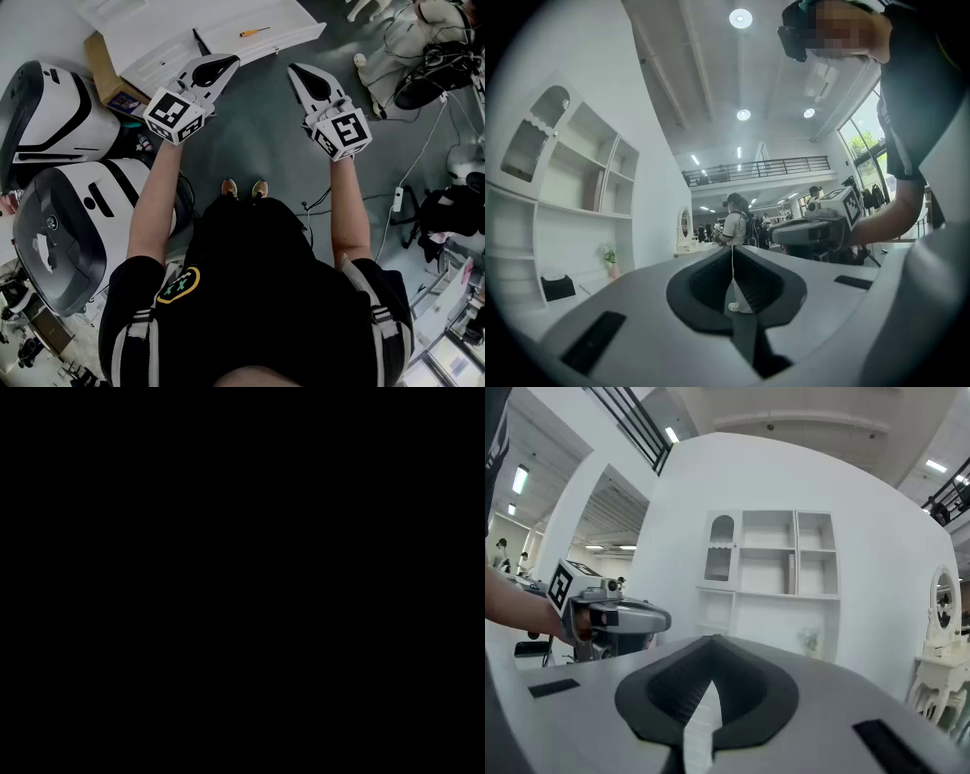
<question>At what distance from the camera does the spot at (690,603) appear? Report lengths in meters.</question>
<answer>1.30 m</answer>
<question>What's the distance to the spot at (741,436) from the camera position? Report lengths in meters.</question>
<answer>1.55 m</answer>
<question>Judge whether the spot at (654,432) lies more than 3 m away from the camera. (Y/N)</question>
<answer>N</answer>
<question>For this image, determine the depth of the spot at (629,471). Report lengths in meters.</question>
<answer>1.26 m</answer>
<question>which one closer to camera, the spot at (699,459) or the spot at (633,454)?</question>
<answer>the spot at (633,454)</answer>
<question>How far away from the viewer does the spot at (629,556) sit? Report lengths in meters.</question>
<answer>3.89 m</answer>
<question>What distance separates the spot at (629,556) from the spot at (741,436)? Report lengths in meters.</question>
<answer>4.12 m</answer>
